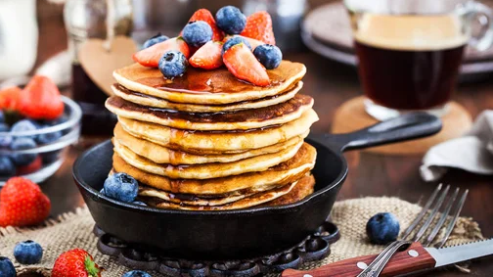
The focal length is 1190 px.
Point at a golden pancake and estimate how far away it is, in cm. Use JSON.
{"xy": [213, 119], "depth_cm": 66.1}
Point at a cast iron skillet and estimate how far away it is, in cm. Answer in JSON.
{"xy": [238, 222], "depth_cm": 65.0}
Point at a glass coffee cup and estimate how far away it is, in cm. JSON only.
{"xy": [414, 43], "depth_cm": 88.9}
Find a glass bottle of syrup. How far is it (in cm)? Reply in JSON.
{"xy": [95, 18], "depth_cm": 87.5}
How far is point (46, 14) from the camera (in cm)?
131.1
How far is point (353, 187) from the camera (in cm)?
79.5
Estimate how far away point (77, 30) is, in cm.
88.0
